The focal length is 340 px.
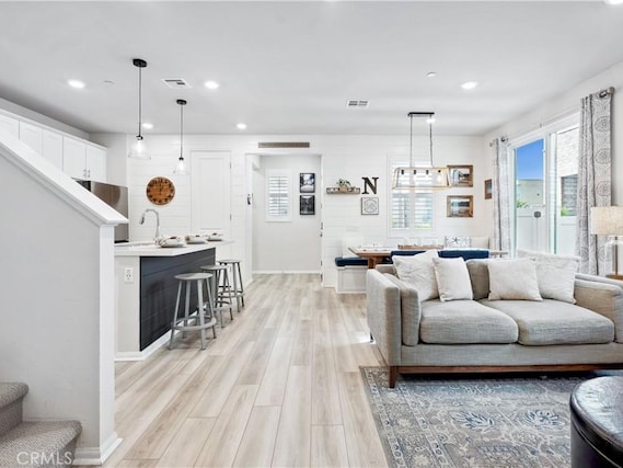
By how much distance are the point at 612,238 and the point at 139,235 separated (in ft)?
23.3

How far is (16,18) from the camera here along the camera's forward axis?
286 centimetres

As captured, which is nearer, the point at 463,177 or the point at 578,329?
the point at 578,329

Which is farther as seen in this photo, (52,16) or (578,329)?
(52,16)

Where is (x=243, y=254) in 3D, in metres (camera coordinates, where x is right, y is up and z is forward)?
(-1.27, -0.39, 6.56)

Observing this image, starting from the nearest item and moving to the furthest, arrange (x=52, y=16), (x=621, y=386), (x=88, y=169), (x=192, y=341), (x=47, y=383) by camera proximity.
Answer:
(x=621, y=386)
(x=47, y=383)
(x=52, y=16)
(x=192, y=341)
(x=88, y=169)

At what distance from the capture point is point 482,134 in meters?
6.39

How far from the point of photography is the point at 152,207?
21.5ft

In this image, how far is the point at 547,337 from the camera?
240 cm

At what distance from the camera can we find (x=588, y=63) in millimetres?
3455

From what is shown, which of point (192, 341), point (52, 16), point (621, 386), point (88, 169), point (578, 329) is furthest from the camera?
point (88, 169)

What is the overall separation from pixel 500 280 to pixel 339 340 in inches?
64.6

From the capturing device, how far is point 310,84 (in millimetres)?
4094

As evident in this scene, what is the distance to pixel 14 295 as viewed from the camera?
1.79 metres

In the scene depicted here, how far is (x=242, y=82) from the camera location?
406 cm

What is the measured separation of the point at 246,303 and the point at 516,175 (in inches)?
192

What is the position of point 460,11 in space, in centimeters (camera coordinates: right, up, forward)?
(115, 172, 261)

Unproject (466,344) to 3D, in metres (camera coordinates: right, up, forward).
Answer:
(1.13, -0.80, 2.45)

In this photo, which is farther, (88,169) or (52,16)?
(88,169)

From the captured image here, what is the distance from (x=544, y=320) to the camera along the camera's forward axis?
2.43 m

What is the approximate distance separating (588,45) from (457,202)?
365 centimetres

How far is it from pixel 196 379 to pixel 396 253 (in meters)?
2.60

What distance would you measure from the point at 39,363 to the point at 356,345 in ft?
7.98
